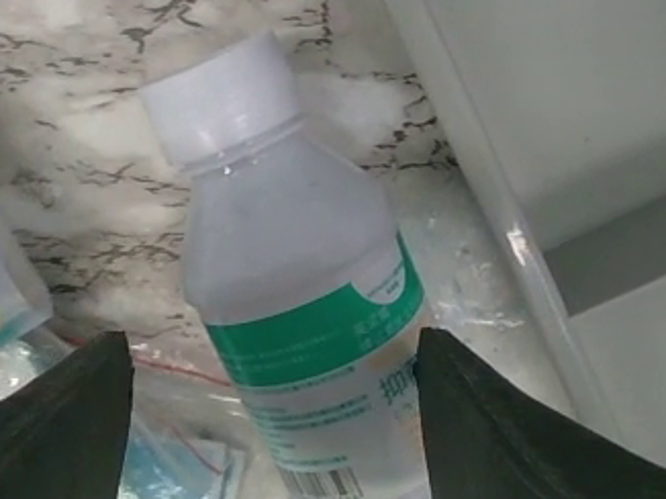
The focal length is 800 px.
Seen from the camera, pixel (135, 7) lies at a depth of 0.17 metres.
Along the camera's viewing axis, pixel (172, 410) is 0.20 metres out.
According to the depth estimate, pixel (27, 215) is 0.19 metres from the camera.
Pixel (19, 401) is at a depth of 0.11 metres.
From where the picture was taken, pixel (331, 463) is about 0.15 metres away.
